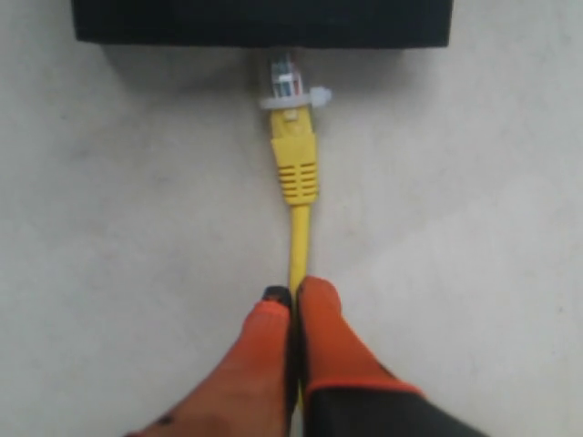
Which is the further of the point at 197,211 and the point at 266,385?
the point at 197,211

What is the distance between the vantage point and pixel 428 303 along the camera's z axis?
153 millimetres

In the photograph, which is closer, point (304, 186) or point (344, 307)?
point (304, 186)

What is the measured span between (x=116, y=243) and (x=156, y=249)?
0.035ft

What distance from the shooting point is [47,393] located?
13.2cm

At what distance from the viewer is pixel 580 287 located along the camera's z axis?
0.543ft

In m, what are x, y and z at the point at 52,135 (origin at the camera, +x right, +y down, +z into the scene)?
(-0.060, -0.016, 0.114)

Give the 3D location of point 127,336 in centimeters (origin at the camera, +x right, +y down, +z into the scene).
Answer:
(-4.8, 4.0, 13.3)

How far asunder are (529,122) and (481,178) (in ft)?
0.075

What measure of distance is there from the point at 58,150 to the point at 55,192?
1.1 cm

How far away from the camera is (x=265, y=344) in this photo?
3.39 inches

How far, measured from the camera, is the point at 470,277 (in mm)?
154

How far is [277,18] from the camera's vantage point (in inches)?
3.78

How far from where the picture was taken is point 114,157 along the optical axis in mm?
119

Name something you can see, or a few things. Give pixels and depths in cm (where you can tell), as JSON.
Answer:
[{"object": "ribbed moulded boot", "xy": [296, 167], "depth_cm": 11.7}, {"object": "thin yellow ethernet cable", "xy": [300, 228]}]

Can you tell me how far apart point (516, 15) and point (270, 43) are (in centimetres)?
8.1

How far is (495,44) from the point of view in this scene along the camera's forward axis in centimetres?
13.4

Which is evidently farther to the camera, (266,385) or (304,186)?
(304,186)
